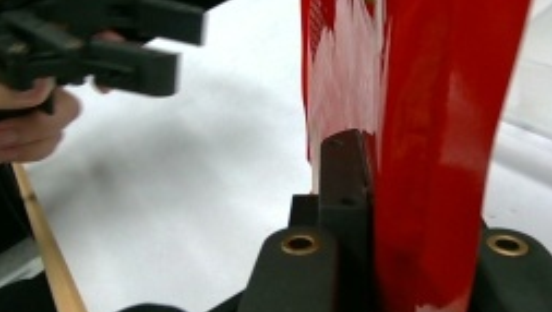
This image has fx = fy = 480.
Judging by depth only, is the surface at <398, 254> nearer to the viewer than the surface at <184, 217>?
yes
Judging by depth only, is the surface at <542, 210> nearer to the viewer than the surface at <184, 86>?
yes
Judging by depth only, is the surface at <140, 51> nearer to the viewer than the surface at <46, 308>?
yes
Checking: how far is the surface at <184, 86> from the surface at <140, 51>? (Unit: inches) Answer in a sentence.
In the real scene, the surface at <184, 86> and the surface at <140, 51> are separated by 7.8 inches, point to point.
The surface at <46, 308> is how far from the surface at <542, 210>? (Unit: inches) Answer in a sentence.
The distance separating the surface at <542, 210> and the surface at <46, 308> is roughly 13.2 inches.
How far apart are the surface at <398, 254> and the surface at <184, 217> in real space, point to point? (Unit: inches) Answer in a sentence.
In the real scene, the surface at <398, 254> and the surface at <184, 217> are separated by 9.7 inches, point to point.
